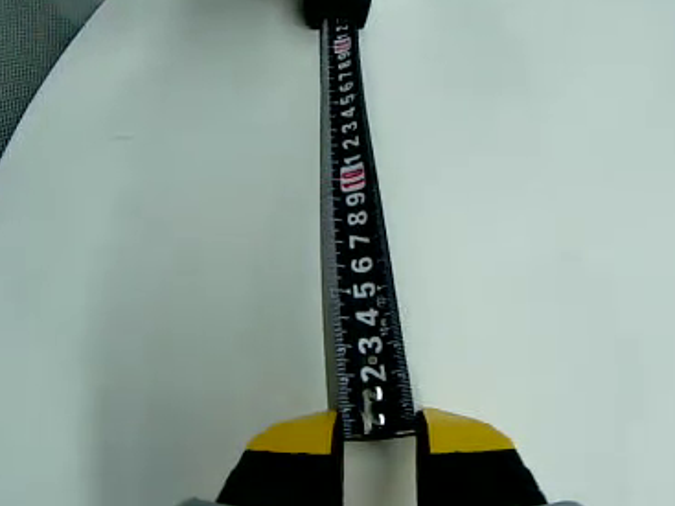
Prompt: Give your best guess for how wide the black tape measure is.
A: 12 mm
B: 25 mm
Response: B

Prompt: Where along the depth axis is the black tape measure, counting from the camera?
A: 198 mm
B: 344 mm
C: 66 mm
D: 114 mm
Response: D

